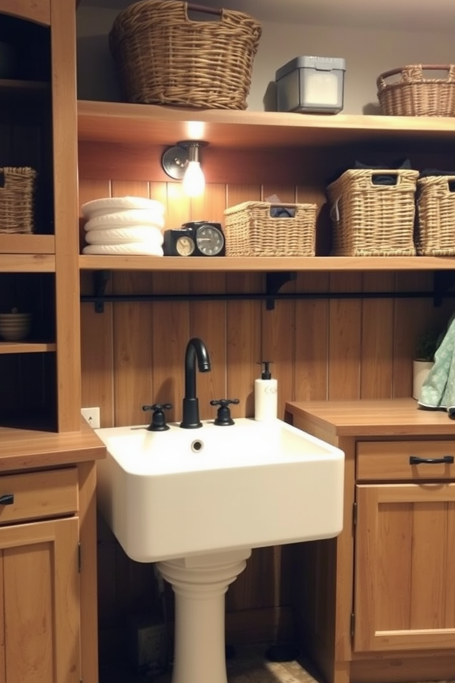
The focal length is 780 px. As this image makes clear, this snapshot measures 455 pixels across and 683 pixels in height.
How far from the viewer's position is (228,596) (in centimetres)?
267

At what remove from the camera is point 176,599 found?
2.16 m

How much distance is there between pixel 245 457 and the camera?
2.37 metres

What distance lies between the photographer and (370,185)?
2348 millimetres

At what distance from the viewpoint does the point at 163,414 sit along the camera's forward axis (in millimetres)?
2351

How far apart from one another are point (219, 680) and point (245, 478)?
0.67 metres

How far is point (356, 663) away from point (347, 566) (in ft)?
1.10

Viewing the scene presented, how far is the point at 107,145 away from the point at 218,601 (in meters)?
1.40

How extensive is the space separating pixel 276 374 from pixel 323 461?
73cm

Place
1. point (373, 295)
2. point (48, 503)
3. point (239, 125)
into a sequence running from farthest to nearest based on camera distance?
1. point (373, 295)
2. point (239, 125)
3. point (48, 503)

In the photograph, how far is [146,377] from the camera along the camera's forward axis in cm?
251

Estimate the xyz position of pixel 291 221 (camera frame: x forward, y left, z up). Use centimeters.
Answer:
(233, -19, 36)

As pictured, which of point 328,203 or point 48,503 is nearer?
point 48,503

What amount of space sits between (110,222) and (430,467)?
118 cm

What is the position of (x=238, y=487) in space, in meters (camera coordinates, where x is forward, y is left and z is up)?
(1.87, -0.03, -0.35)

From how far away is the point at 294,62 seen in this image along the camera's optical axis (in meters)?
2.33

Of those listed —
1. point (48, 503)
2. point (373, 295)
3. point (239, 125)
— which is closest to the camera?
point (48, 503)

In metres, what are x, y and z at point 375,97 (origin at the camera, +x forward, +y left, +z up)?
(2.66, -0.50, 0.82)

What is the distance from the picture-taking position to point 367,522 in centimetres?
229

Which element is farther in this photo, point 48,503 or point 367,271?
point 367,271

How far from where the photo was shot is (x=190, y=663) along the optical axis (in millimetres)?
2113

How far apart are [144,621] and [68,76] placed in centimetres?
165
